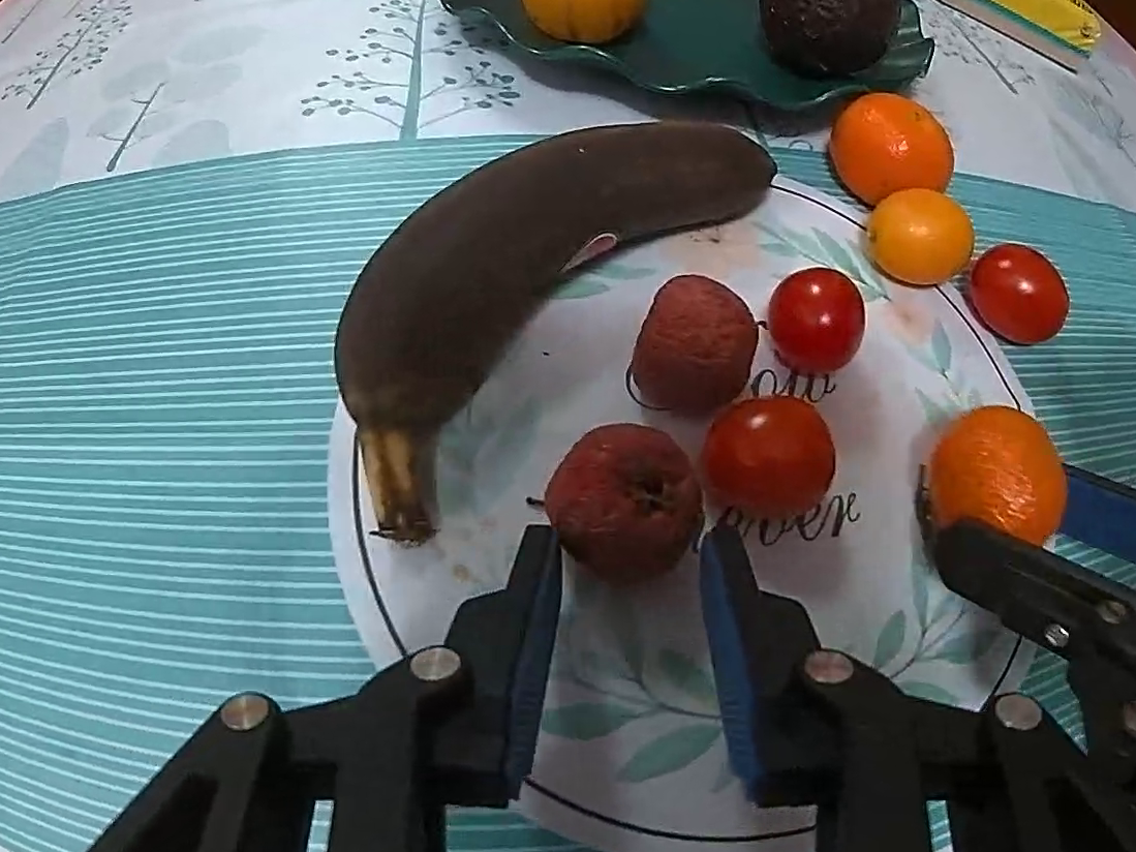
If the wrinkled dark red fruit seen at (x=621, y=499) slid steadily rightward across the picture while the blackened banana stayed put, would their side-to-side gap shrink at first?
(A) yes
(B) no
(B)
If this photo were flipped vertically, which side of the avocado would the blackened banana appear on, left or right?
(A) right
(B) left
(B)
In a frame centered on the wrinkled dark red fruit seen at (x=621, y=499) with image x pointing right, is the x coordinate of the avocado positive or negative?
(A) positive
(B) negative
(A)
